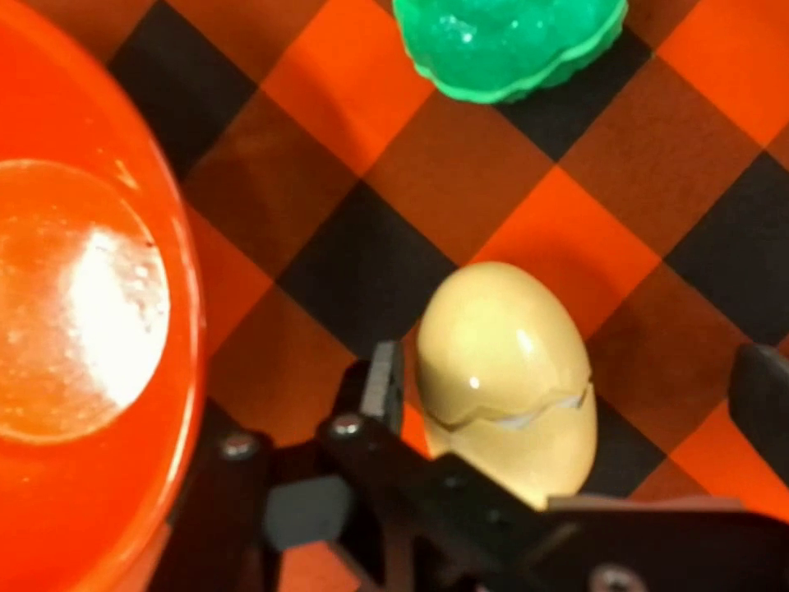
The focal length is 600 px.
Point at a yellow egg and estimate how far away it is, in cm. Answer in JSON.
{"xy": [505, 344], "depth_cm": 13.9}
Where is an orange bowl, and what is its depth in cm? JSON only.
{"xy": [48, 527], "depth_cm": 16.3}
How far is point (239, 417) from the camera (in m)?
0.183
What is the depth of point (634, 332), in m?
0.170
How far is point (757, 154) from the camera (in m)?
0.164
